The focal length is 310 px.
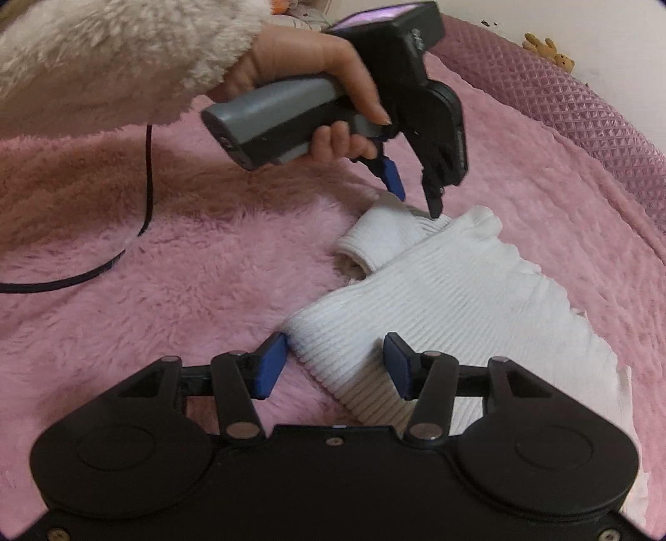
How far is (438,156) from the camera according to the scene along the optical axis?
210 mm

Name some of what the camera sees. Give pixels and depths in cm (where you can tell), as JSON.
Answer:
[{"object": "pink fluffy blanket", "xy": [175, 266], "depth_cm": 16.3}, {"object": "small white ribbed knit garment", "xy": [441, 300]}, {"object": "black cable", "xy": [149, 190]}, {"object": "small teddy", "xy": [550, 50], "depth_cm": 99.2}]

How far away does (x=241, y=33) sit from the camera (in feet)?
0.359

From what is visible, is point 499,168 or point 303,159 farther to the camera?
point 499,168

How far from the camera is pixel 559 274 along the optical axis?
377mm

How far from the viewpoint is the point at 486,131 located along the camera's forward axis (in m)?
0.822

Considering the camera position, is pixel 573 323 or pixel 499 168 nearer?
pixel 573 323

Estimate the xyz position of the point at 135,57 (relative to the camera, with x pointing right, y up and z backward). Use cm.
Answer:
(-8.4, 8.9, -8.6)

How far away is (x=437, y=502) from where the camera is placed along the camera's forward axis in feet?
0.123

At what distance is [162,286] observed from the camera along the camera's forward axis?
0.496 ft

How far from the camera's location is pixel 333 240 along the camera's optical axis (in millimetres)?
233

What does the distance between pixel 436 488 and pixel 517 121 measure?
1.169 metres

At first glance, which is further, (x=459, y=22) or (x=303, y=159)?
(x=459, y=22)

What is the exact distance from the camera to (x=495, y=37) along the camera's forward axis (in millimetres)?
1094

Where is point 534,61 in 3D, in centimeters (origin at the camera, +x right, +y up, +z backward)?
(94.7, 99.3, -98.7)

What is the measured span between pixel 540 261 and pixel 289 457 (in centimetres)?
44.8

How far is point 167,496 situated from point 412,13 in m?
0.232

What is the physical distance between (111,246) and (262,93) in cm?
12.6
